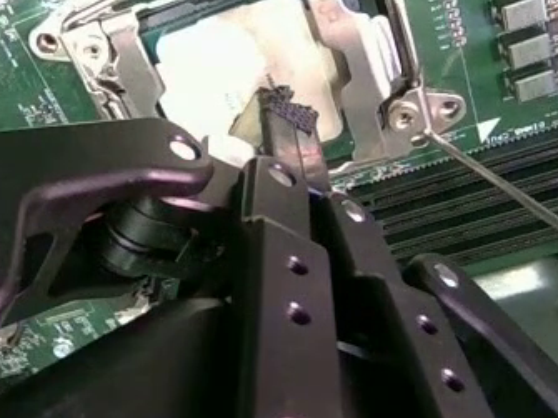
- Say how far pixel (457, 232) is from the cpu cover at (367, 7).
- 77 mm
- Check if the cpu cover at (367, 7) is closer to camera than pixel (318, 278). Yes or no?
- no
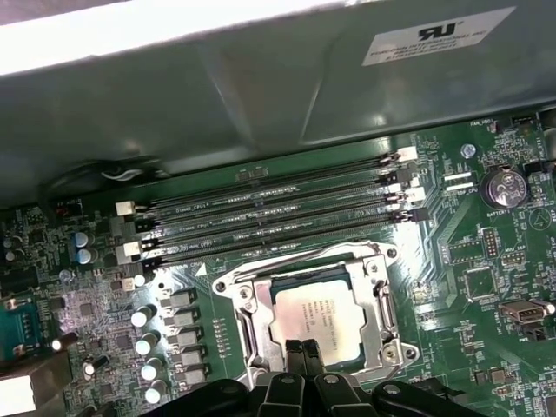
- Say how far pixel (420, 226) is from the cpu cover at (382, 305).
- 47 mm
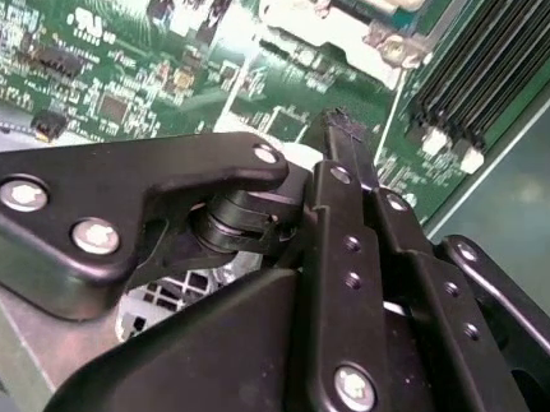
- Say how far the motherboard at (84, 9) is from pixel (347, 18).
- 107 mm
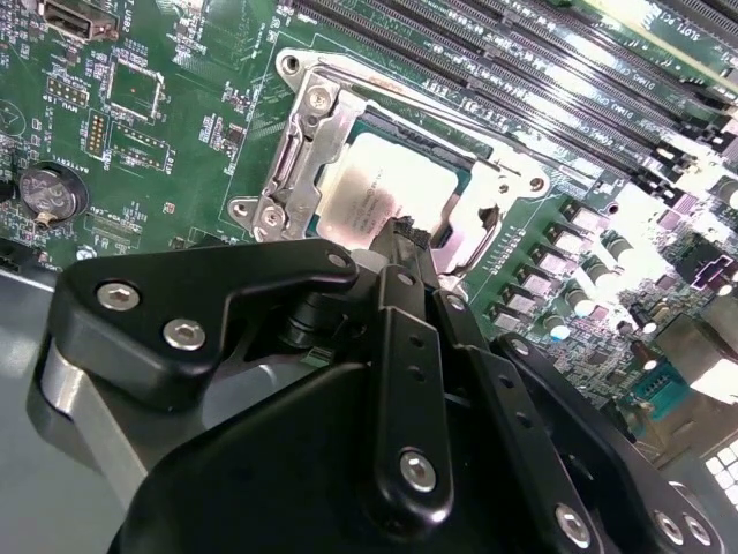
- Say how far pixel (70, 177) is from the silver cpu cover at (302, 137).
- 88 mm
